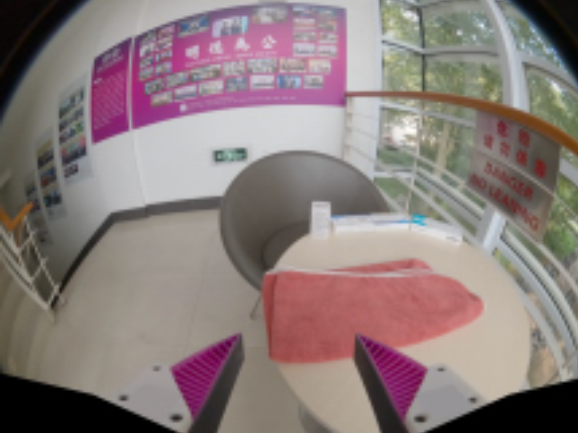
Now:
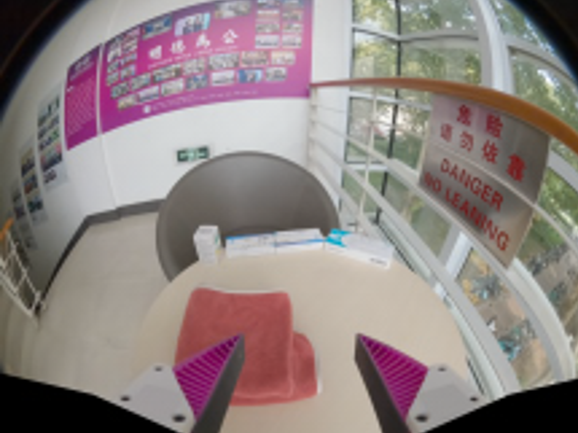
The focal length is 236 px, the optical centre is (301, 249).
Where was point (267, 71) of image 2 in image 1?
[305, 78]
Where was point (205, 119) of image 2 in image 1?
[244, 122]
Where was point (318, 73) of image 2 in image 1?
[353, 83]
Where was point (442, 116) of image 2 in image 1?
[484, 129]
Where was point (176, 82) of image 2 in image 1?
[214, 82]
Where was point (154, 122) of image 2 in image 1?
[191, 121]
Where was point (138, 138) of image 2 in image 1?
[173, 136]
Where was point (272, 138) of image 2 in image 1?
[309, 143]
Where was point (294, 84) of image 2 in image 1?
[330, 92]
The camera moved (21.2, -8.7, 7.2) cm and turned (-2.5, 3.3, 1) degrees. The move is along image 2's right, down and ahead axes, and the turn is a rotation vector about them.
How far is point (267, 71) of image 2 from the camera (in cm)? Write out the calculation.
Match in image 1: (305, 78)
Lens distortion: too large to triangulate
Estimated depth ≈ 162.0 cm
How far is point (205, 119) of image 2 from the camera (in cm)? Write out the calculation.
Match in image 1: (244, 122)
Lens distortion: too large to triangulate
Estimated depth ≈ 180.4 cm
